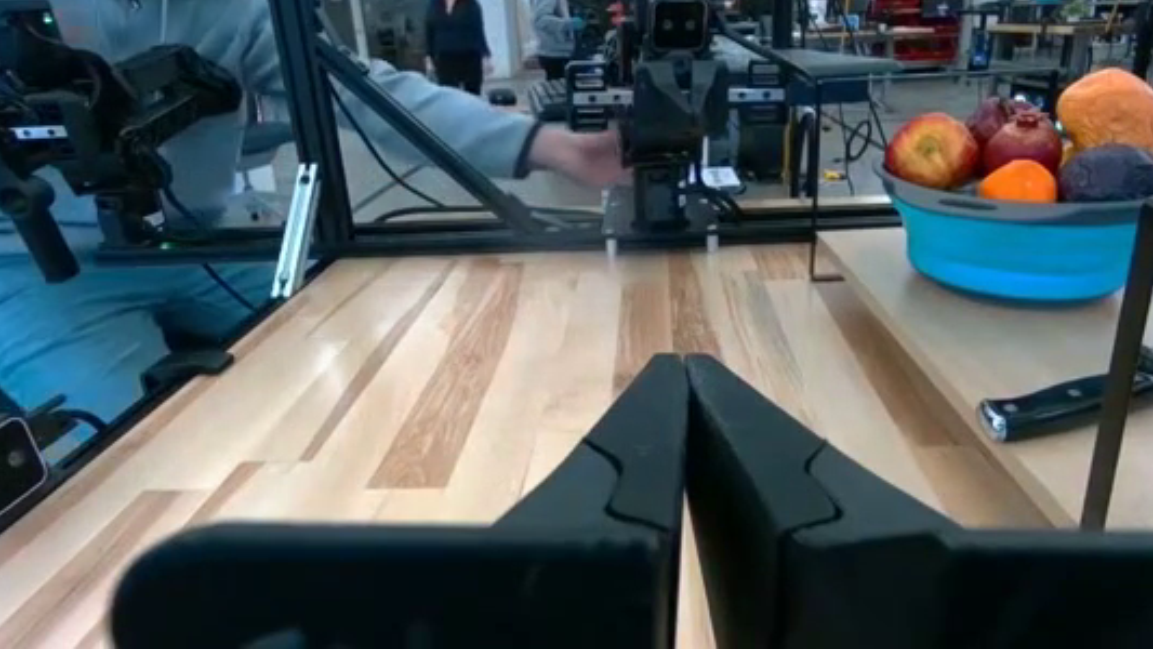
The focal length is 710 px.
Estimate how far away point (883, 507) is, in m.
0.061
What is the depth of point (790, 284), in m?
0.641
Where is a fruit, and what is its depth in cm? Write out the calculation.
Position in the image: (931, 152)
Opposite edges: (895, 137), (977, 165)
Span in pixels = sqrt((977 - 895)^2 + (165 - 137)^2) = 87 px
Physical span: about 5.9 cm
Depth = focal length * physical span / span in pixels = 710 * 5.9 / 87 = 48.1 cm
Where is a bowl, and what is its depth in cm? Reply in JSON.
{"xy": [1037, 252], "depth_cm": 44.5}
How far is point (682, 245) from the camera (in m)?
0.745
